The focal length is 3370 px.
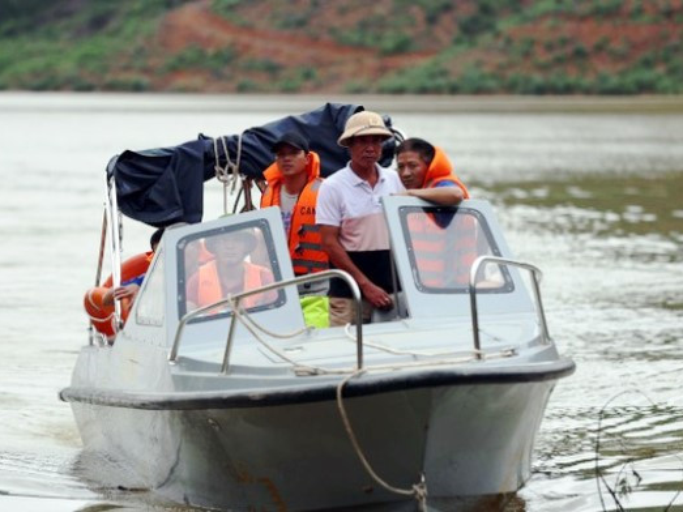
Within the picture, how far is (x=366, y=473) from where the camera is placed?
54.9ft

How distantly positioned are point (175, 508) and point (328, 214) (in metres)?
2.06

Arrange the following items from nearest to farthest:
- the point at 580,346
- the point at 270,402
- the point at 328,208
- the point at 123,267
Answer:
the point at 270,402 → the point at 328,208 → the point at 123,267 → the point at 580,346

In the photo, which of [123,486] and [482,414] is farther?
[123,486]

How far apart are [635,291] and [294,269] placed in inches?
684

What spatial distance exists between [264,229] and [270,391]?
256 cm

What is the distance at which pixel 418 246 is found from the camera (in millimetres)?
18458

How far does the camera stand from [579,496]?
64.4 ft

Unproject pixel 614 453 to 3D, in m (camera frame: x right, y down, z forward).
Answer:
(1.79, 1.30, 22.11)

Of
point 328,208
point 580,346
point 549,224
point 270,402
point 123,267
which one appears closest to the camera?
point 270,402

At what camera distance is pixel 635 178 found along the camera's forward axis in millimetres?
71497

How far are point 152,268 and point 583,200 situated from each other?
139ft

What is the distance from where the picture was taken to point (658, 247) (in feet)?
151

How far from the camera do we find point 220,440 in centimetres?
1710

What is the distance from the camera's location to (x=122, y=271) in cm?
2289

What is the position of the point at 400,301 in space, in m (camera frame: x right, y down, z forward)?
(0.33, 0.26, 19.10)

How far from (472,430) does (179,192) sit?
20.9 ft

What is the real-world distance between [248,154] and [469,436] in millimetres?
6998

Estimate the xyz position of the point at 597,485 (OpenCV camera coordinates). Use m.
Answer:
(1.41, 1.26, 18.61)

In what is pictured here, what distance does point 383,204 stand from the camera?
18.5 meters

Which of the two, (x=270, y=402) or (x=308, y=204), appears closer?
(x=270, y=402)

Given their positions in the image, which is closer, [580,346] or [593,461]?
[593,461]

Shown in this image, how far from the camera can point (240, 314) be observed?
1729cm
